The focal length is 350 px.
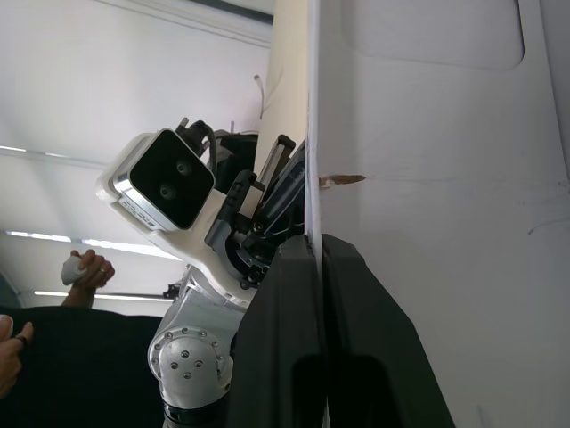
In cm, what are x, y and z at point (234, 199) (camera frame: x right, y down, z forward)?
(-2.2, -0.7, 17.0)

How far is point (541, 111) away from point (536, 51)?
32mm

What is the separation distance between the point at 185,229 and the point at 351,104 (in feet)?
0.316

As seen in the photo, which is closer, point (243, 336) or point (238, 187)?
point (243, 336)

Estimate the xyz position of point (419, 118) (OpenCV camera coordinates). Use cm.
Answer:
(5.6, -3.8, 14.0)

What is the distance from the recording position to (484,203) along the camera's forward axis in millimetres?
137

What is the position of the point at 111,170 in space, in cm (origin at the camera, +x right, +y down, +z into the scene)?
(-7.6, -2.0, 15.8)

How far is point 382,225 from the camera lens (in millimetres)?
126

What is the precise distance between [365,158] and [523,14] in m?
0.113

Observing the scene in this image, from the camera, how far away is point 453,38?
0.501 ft

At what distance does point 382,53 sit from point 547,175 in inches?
3.39

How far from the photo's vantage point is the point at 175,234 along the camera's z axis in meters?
0.171

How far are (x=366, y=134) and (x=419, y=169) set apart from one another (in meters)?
0.025

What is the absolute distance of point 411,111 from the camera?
0.140m

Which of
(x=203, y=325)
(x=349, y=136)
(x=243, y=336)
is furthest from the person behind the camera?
(x=203, y=325)

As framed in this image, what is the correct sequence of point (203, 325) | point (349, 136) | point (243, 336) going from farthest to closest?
point (203, 325) > point (349, 136) > point (243, 336)

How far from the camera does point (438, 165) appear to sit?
5.39 inches

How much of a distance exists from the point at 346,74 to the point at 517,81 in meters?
0.084

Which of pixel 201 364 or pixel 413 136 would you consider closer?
pixel 413 136

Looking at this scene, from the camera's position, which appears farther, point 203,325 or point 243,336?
point 203,325

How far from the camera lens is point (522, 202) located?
141 millimetres

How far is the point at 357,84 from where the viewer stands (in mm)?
139

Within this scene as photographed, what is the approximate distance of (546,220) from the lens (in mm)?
140
